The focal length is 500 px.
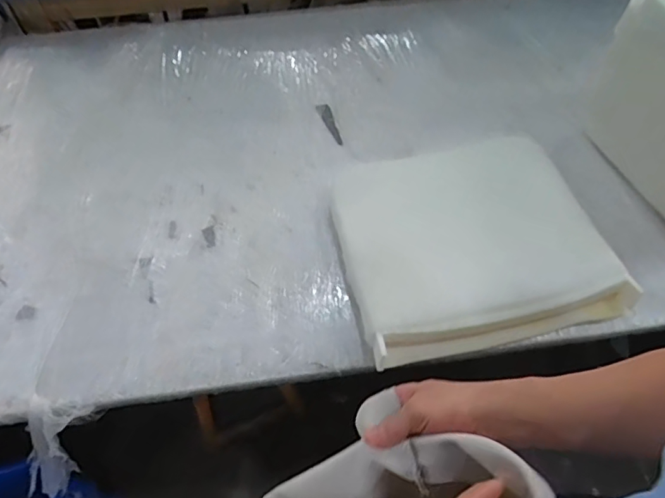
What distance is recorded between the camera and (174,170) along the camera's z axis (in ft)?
3.690

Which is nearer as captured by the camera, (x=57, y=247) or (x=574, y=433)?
(x=574, y=433)

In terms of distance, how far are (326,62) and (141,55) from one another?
0.510 metres

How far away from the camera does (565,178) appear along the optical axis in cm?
99.2

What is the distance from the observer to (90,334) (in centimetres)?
90.1

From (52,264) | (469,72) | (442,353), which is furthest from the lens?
(469,72)

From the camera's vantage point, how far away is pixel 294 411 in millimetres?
1332

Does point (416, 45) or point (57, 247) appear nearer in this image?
point (57, 247)

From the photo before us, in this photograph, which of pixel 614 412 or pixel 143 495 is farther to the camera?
pixel 143 495

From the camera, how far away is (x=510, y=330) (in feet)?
2.799

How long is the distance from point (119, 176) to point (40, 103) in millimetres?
357

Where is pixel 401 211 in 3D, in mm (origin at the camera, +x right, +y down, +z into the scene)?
(132, -72, 952)

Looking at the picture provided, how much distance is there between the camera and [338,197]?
1025mm

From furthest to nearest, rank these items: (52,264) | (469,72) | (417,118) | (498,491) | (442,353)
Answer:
(469,72)
(417,118)
(52,264)
(442,353)
(498,491)

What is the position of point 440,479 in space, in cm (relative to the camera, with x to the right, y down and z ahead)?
(10.7, 22.9, 49.4)

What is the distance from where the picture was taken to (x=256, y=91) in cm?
130.6

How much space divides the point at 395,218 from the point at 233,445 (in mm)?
793

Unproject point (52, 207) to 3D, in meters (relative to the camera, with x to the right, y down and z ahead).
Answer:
(-0.594, -0.088, 1.058)

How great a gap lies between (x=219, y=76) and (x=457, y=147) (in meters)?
0.702

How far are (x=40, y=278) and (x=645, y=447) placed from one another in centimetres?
100.8

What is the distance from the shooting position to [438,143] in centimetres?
116.6

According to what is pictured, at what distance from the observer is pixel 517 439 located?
467 mm

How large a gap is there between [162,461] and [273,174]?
0.804 meters
